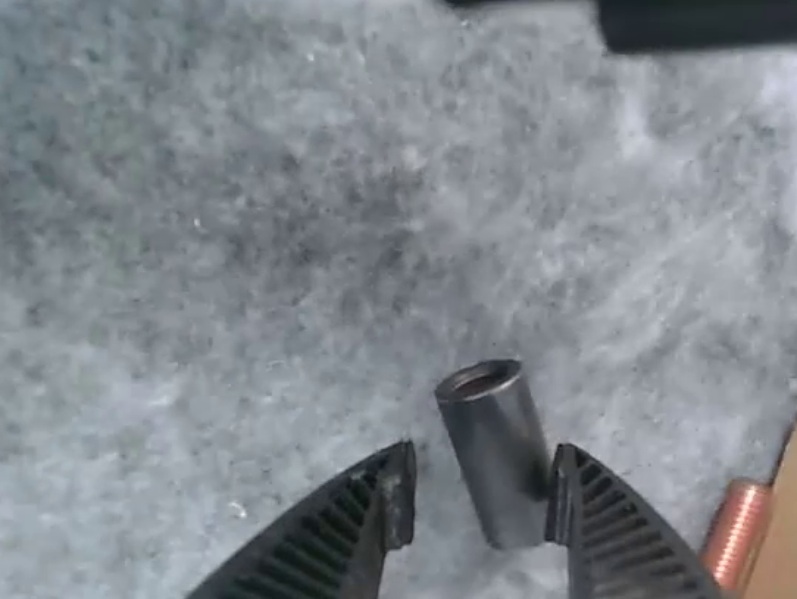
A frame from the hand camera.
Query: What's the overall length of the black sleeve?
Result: 0.036 m
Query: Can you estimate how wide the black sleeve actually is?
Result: 0.017 m
